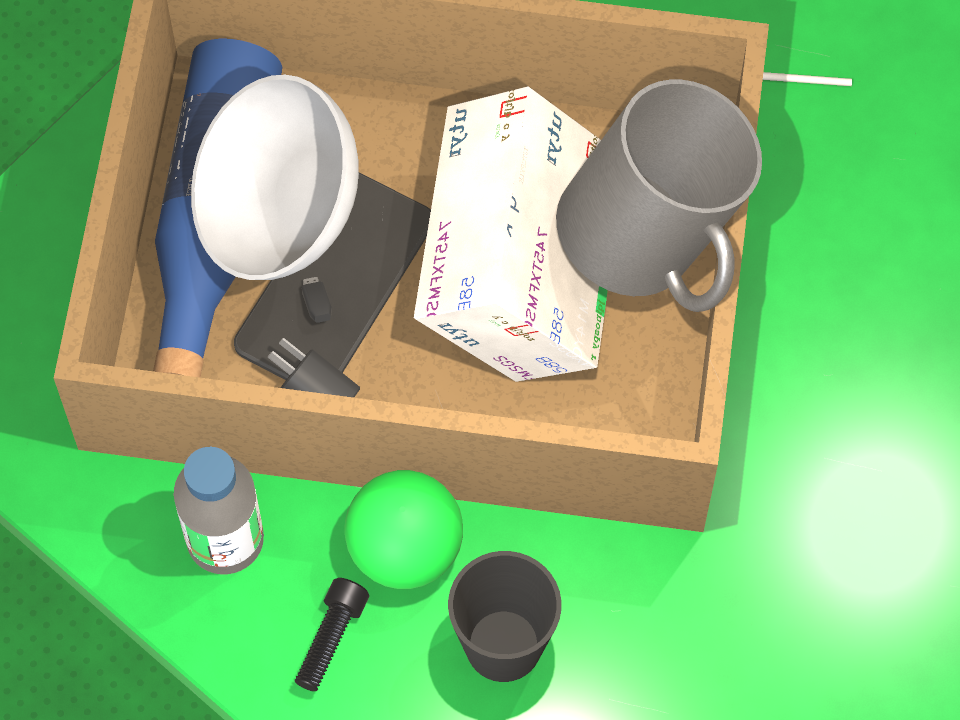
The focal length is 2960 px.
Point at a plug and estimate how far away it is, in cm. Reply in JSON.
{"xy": [313, 373], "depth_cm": 185.9}
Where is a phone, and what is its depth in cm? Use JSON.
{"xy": [346, 279], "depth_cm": 191.8}
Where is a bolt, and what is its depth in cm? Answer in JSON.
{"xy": [331, 629], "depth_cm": 181.9}
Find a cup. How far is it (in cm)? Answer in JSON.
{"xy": [504, 613], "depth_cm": 183.8}
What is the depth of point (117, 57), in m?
2.704
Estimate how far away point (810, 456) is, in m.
1.882
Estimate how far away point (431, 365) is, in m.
1.903
